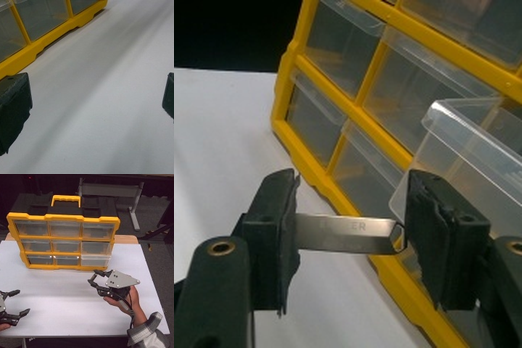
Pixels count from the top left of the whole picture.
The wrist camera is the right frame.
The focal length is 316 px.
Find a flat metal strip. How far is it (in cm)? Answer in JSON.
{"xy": [347, 234], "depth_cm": 9.9}
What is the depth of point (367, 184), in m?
0.327
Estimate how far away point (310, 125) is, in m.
0.395
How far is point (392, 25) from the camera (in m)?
0.269
